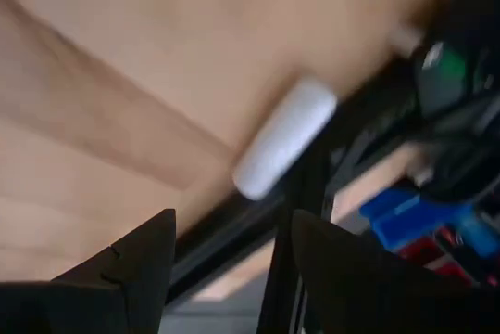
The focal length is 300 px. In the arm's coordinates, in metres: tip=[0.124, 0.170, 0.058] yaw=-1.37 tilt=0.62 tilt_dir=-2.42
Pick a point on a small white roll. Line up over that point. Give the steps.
Small white roll: pixel (302, 114)
Spot straight below the gripper: (186, 106)
Offset right in the picture ≈ 0.059 m
Offset up in the picture ≈ -0.010 m
Picture right, in the arm's axes = (cos(yaw), sin(yaw)) = (cos(-1.37), sin(-1.37)) = (0.199, -0.980)
Picture up, in the arm's axes = (-sin(yaw), cos(yaw)) = (0.980, 0.199)
Move = offset right × picture right + offset up × picture up = 0.059 × (0.199, -0.980) + (-0.010) × (0.980, 0.199) = (0.002, -0.060) m
Goal = tip + move = (0.124, 0.170) + (0.002, -0.060) = (0.126, 0.110) m
Length of the move = √(0.002² + (-0.060)²) = 0.060 m
Lined up already (within 0.02 m)? 0.060 ≥ 0.02, so no
